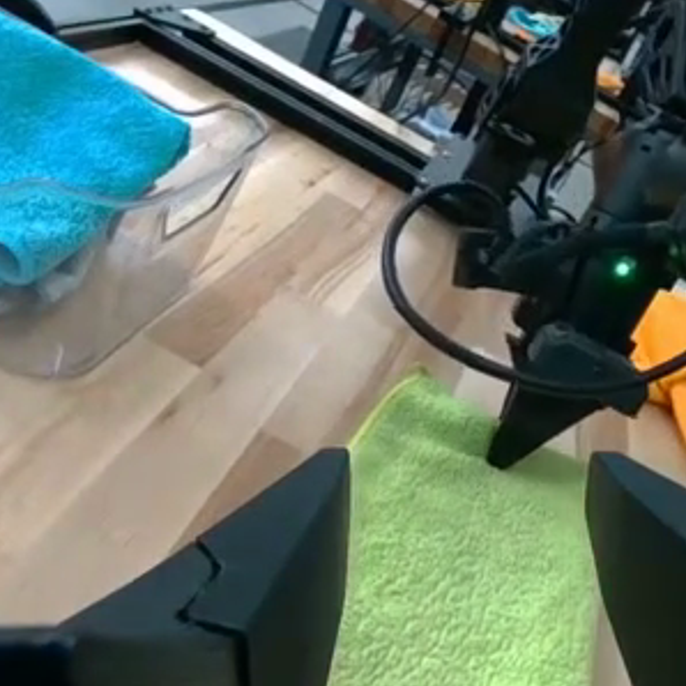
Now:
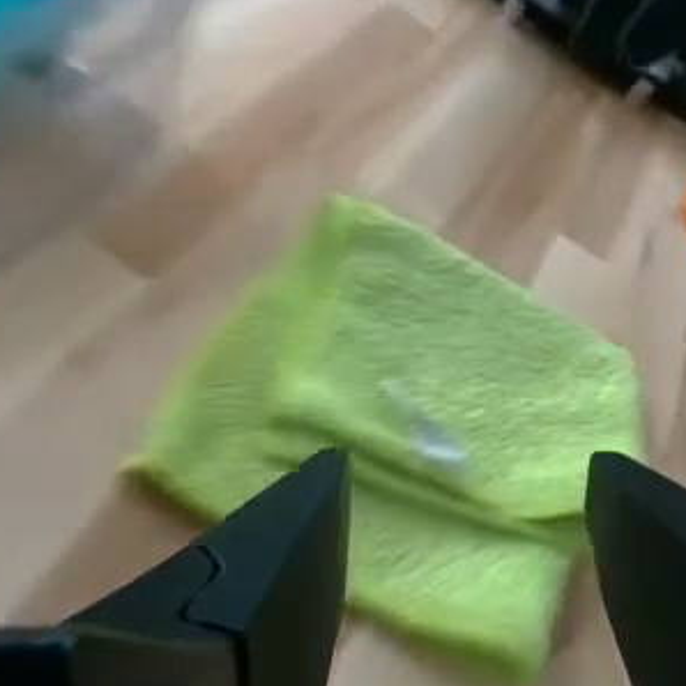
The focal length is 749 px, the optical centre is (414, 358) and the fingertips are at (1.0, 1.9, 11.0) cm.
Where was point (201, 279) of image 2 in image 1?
[232, 367]
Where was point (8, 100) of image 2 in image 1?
[103, 249]
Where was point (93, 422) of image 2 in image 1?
[180, 459]
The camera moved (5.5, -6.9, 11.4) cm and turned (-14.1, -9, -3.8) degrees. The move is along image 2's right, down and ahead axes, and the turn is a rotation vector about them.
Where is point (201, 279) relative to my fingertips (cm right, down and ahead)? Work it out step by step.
In image 1: (232, 367)
Lens distortion: small
Corrected for the turn = (232, 367) rotated by (14.1, 9, 3.8) degrees = (356, 173)
Disparity in x = 356 − 201 = 155 px
Pixels from centre = 356 − 414 = -58 px
Depth = (focal length × move right − pixels from centre × move ahead) ÷ disparity = (749 × 5.5 − (-58) × 11.4) ÷ 155 = (4119.5 − (-661.2)) ÷ 155 = 4780.7 ÷ 155 = 30.8 cm
Right of the camera = (x − centre x) × depth ÷ focal length = (201 − 414) × 30.8 ÷ 749 = -8.8 cm
Down from the camera = (y − centre y) × depth ÷ focal length = (279 − 358) × 30.8 ÷ 749 = -3.2 cm
From the fingertips = (right, down, depth) − fingertips = (-8.8, -3.2, 30.8) − (1.0, 1.9, 11.0) = (-9.8, -5.1, 19.8) cm
Between the fingers? no
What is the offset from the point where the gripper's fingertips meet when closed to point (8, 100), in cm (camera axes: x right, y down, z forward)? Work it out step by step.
In image 1: (103, 249)
Lens distortion: small
Corrected for the turn = (103, 249) rotated by (14.1, 9, 3.8) degrees = (231, 43)
Disparity in x = 231 − 8 = 223 px
Pixels from centre = 231 − 414 = -183 px
Depth = (focal length × move right − pixels from centre × move ahead) ÷ disparity = (749 × 5.5 − (-183) × 11.4) ÷ 223 = (4119.5 − (-2086.2)) ÷ 223 = 6205.7 ÷ 223 = 27.8 cm
Right of the camera ≈ -15.3 cm
Down from the camera ≈ -9.7 cm
From the fingertips = (right, down, depth) − fingertips = (-15.3, -9.7, 27.8) − (1.0, 1.9, 11.0) = (-16.3, -11.6, 16.8) cm
Between the fingers? no
